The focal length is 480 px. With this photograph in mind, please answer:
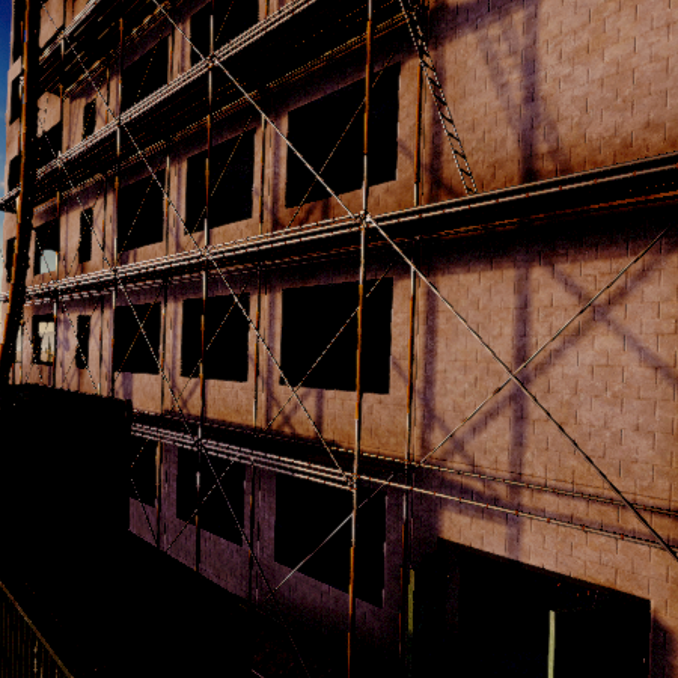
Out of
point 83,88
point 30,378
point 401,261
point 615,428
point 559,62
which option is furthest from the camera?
point 30,378

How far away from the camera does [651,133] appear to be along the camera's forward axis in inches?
270

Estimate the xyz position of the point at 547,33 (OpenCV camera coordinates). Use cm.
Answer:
(307, -453, 777)

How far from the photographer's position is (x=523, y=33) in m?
7.99

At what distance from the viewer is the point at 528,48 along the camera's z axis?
7928 mm

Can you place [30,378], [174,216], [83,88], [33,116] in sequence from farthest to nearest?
[30,378] > [83,88] > [33,116] > [174,216]

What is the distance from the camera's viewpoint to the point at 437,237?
8403 millimetres

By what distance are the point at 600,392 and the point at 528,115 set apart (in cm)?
431

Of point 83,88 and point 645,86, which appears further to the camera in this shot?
point 83,88

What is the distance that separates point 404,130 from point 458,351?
13.9 feet

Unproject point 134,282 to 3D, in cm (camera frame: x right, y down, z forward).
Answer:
(-632, -169, 1441)

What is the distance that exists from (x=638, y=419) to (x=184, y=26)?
49.1ft

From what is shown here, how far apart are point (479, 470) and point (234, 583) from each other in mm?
7168

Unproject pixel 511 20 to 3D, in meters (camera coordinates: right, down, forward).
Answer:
(2.66, -4.97, 8.12)

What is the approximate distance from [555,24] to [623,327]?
15.1ft

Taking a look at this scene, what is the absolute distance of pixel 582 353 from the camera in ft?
23.5

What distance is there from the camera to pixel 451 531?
8167 millimetres

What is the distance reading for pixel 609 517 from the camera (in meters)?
6.82

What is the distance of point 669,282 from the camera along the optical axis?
663cm

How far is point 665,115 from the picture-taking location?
6.80 metres

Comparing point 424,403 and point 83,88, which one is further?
point 83,88

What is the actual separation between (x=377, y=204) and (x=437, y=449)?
4712 mm
